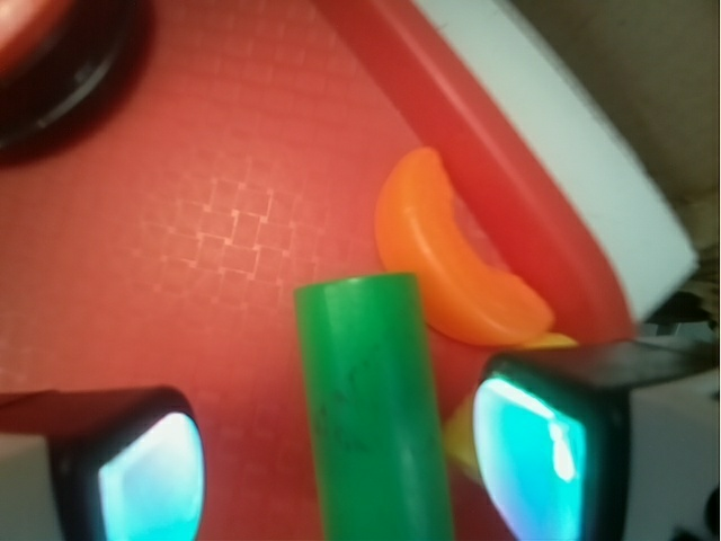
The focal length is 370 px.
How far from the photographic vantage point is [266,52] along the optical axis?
0.366 ft

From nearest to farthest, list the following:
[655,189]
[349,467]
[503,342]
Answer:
[349,467] → [503,342] → [655,189]

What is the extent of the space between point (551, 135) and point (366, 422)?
108mm

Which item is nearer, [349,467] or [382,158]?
[349,467]

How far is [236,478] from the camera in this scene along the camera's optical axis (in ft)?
0.31

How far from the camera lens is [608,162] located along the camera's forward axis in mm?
117

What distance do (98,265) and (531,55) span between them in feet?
0.50

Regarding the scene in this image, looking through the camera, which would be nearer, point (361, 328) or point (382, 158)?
point (361, 328)

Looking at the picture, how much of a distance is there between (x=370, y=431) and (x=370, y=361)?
0.01 metres

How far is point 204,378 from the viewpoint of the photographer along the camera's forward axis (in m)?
0.10

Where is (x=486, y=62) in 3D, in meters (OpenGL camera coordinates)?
(0.048, 0.071, -0.119)

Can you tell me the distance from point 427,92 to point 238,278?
2.86 inches

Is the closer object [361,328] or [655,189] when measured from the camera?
[361,328]

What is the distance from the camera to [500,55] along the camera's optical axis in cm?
12.0

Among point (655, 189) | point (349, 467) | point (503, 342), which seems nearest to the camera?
point (349, 467)

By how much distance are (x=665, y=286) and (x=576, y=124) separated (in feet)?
0.20

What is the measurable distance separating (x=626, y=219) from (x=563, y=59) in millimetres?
61

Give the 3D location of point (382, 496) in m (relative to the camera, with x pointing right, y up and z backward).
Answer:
(0.008, -0.042, -0.069)

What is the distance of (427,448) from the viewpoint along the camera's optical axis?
7.2 centimetres

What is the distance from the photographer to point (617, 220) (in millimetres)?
114

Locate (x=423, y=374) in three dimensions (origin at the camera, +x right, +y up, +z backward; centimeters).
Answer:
(1.6, -2.0, -7.5)

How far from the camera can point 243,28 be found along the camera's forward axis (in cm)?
11.2

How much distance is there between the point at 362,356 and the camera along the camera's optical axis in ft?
0.23
